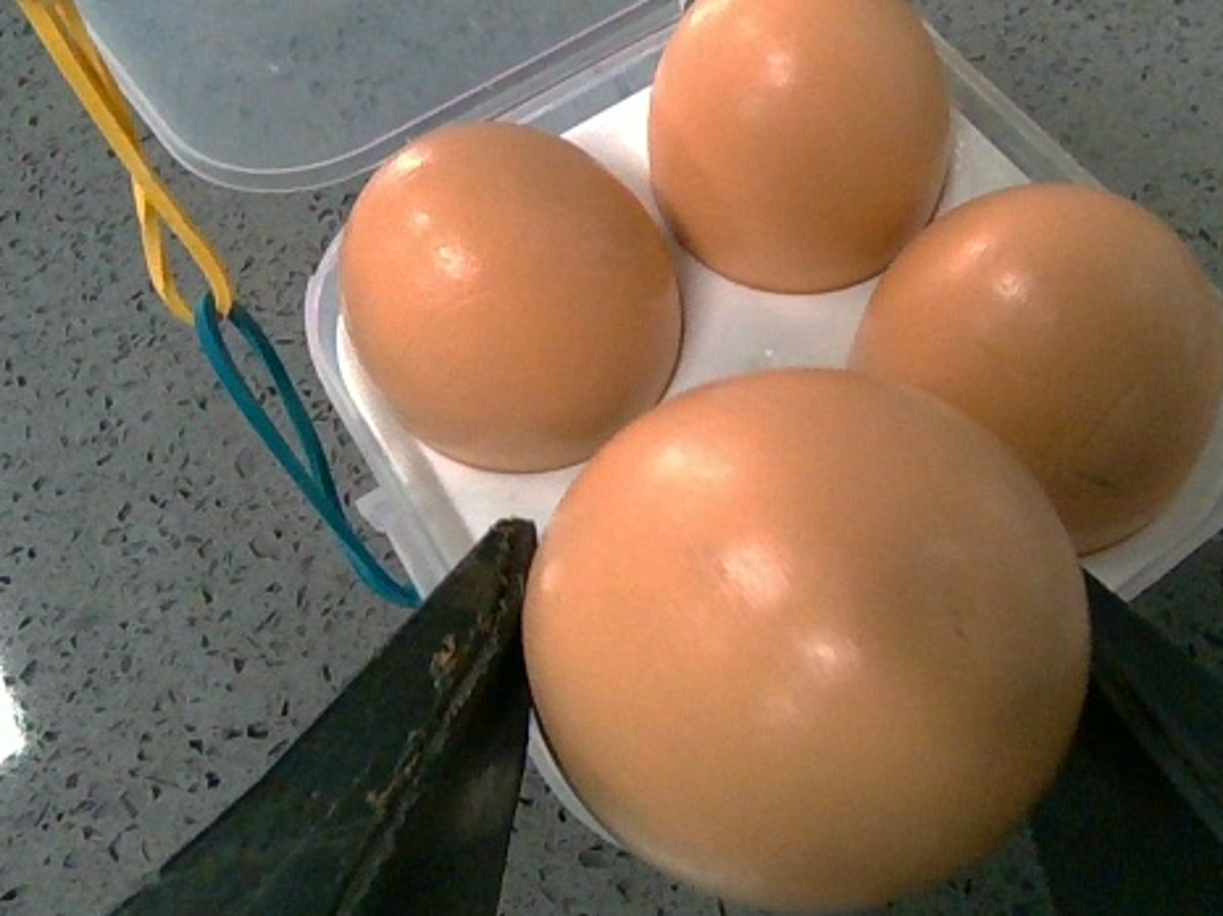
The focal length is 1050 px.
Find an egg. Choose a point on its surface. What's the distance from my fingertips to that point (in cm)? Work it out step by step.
Where the fingertips would meet: at (739, 553), depth ≈ 10.0 cm
Egg: at (808, 606), depth ≈ 7.1 cm
Ahead = object depth − fingertip depth = 7.1 − 10.0 = -2.9 cm
Right of the fingertips ≈ 0.2 cm
Down from the fingertips ≈ -0.3 cm
Straight-line distance = √(ahead² + right² + down²) = √((-2.9)² + 0.2² + (-0.3)²) = 2.9 cm
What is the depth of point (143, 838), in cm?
14.2
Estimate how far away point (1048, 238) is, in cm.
11.2
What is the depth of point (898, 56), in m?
0.131
